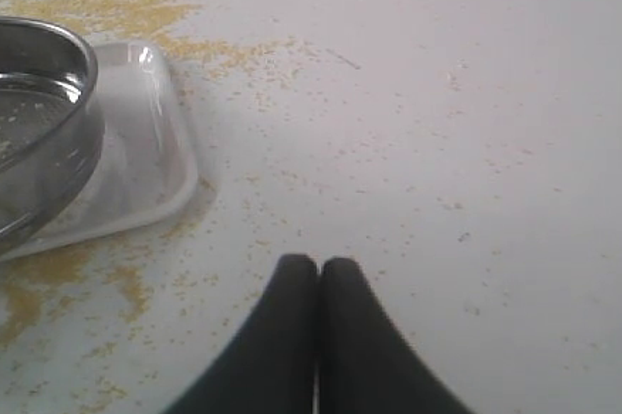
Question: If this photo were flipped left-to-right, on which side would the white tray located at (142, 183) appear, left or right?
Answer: right

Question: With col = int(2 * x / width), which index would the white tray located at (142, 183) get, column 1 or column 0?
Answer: column 0

